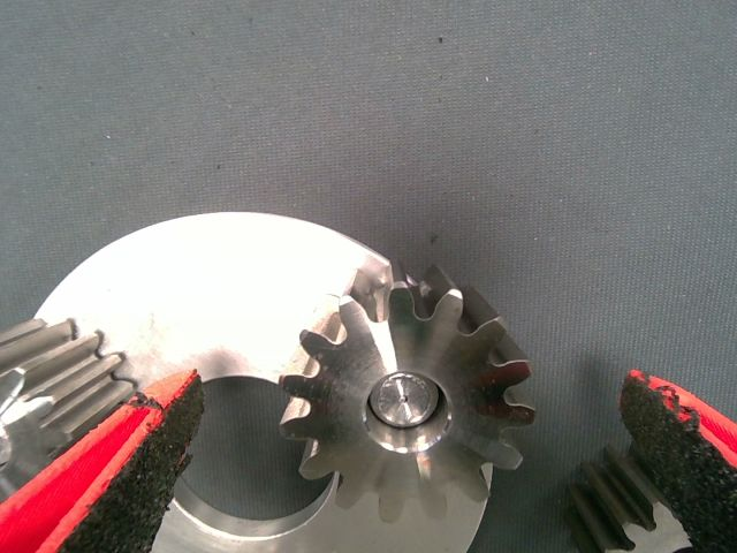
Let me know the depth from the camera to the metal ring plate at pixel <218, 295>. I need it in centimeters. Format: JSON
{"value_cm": 11.3}

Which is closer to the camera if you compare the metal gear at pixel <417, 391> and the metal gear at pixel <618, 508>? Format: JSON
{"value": "metal gear at pixel <417, 391>"}

